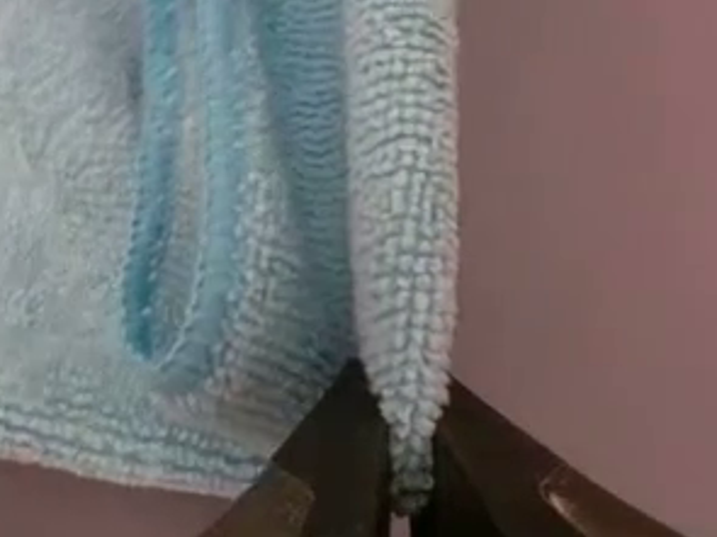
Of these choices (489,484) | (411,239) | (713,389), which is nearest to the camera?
(489,484)

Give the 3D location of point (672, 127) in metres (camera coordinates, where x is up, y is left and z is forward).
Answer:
(0.027, -0.060, 0.153)

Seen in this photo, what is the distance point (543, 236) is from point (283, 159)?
0.180ft

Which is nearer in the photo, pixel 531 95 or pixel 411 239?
pixel 411 239

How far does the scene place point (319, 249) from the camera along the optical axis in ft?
0.35

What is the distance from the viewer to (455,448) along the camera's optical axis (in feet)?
0.26

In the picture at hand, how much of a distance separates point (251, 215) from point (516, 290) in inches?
2.11

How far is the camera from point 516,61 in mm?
147

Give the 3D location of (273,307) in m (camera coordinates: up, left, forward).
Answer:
(-0.005, 0.012, 0.107)

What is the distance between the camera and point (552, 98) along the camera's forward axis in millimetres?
147

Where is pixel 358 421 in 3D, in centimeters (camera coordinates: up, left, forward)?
(-1.7, 0.0, 8.5)

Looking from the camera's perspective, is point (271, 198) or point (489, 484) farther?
point (271, 198)

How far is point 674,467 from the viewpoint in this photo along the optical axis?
14.0 centimetres

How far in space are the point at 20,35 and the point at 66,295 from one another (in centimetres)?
4.0

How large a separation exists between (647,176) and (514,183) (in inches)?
1.08

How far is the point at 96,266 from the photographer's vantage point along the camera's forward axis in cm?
11.1

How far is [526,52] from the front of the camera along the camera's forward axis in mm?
148

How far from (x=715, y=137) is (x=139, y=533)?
0.13 metres

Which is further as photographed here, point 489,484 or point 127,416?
point 127,416

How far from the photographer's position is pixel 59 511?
0.376 ft

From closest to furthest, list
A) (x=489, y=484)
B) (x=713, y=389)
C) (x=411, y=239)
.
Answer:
1. (x=489, y=484)
2. (x=411, y=239)
3. (x=713, y=389)

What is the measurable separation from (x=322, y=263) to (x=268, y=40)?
0.03 metres

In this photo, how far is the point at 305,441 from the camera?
80 mm
